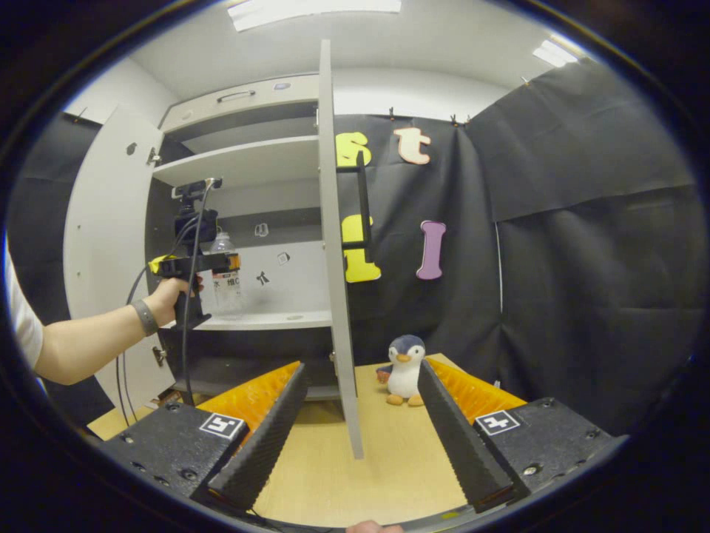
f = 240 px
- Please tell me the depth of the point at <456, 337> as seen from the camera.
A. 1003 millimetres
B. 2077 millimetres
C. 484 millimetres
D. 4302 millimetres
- A.
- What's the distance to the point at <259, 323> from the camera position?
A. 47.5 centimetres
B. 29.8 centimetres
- A.
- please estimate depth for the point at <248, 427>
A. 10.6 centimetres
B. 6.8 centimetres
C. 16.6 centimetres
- B.
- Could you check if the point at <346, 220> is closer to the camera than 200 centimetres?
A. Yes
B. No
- A.
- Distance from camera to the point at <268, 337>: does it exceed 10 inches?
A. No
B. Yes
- B.
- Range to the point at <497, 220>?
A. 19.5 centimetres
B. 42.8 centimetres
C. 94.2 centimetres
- C.
